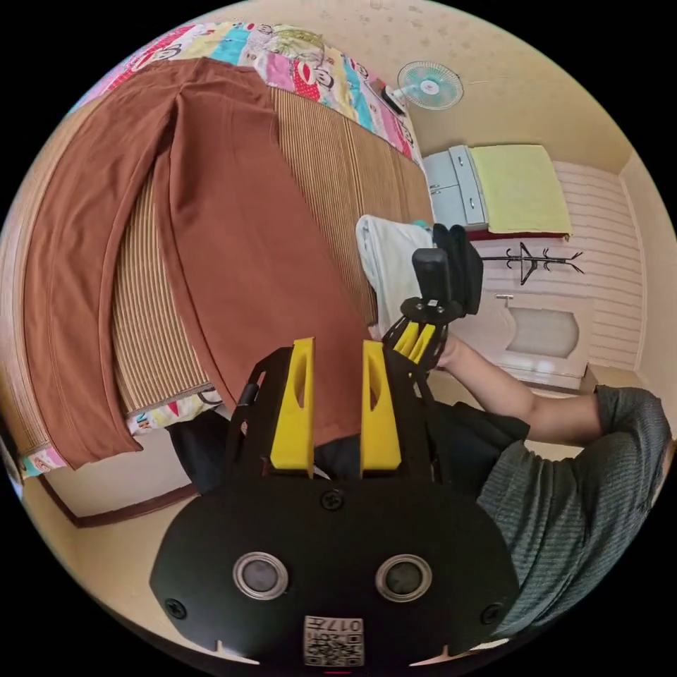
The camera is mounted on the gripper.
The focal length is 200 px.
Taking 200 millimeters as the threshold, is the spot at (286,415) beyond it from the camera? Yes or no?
no
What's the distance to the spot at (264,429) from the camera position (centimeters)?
Its depth is about 7.1 centimeters.
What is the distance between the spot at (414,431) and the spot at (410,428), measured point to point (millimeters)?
2 millimeters or so.
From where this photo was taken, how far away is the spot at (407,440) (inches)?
Its depth is about 2.7 inches.
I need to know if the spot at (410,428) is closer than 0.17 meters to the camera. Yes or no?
yes
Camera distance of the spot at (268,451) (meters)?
Somewhere near 0.064 meters.
